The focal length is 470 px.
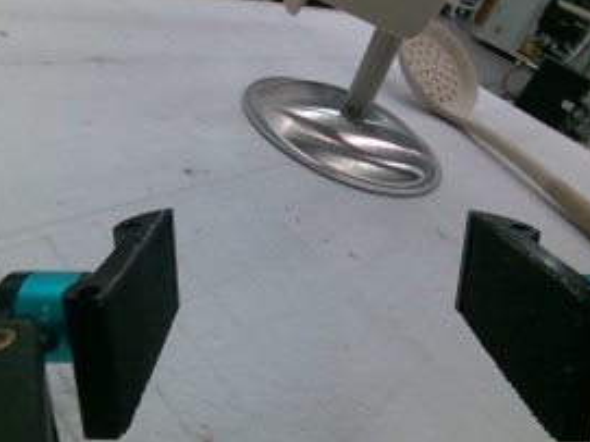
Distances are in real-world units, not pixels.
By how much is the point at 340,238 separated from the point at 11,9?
0.869 ft

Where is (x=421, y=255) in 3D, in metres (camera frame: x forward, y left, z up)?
(0.249, -0.065, -0.018)

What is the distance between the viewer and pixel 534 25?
3.543 meters

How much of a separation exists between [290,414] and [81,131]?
163 millimetres

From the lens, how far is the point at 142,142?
235 millimetres

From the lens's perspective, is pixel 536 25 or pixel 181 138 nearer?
pixel 181 138

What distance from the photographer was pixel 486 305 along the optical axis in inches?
3.78

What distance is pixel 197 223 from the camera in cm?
20.2

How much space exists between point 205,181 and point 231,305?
0.077 metres

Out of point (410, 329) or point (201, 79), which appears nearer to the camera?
point (410, 329)

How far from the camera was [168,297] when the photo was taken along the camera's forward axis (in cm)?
10.0

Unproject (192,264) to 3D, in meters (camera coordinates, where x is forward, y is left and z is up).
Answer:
(0.183, 0.040, -0.017)

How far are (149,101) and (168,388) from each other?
0.184 metres

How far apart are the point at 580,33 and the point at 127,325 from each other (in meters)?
4.114

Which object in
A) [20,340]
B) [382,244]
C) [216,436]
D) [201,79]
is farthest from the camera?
[201,79]

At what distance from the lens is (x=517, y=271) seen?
0.085 metres

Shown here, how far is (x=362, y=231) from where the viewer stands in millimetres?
246

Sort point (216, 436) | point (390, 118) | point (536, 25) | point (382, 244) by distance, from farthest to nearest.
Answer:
point (536, 25) > point (390, 118) > point (382, 244) > point (216, 436)

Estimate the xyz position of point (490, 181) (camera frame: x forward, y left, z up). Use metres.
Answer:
(0.366, -0.149, 0.030)

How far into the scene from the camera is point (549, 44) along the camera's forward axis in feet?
11.492

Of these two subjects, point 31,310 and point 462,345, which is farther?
point 462,345

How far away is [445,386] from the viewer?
183mm

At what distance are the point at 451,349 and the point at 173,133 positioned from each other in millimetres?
174
